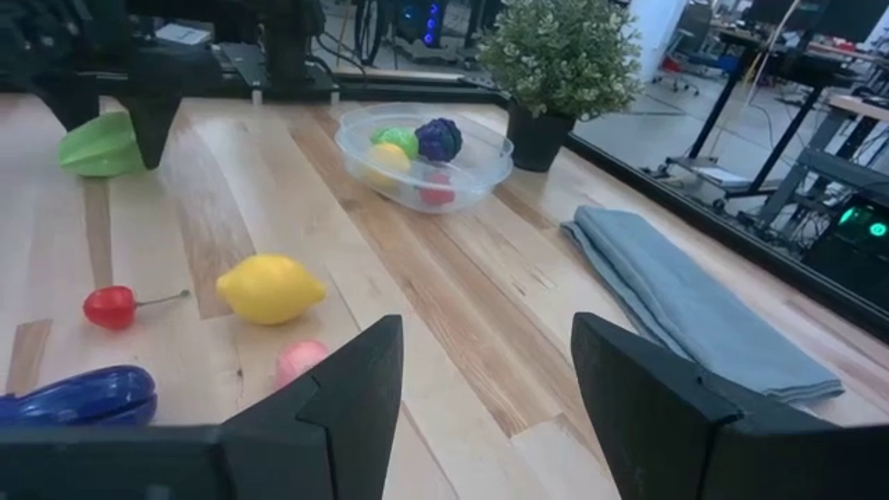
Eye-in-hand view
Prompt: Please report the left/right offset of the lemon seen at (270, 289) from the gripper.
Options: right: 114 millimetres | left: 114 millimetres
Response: left: 114 millimetres

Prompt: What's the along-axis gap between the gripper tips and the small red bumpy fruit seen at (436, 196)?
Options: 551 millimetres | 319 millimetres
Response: 319 millimetres

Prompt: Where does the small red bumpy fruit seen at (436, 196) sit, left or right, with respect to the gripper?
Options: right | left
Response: left

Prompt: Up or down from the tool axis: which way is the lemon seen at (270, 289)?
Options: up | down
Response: down

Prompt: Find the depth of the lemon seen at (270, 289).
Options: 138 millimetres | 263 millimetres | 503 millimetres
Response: 263 millimetres

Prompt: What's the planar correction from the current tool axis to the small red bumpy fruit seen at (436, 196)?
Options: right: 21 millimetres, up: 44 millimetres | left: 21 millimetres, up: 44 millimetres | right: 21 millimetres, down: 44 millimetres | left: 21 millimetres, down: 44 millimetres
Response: left: 21 millimetres, down: 44 millimetres

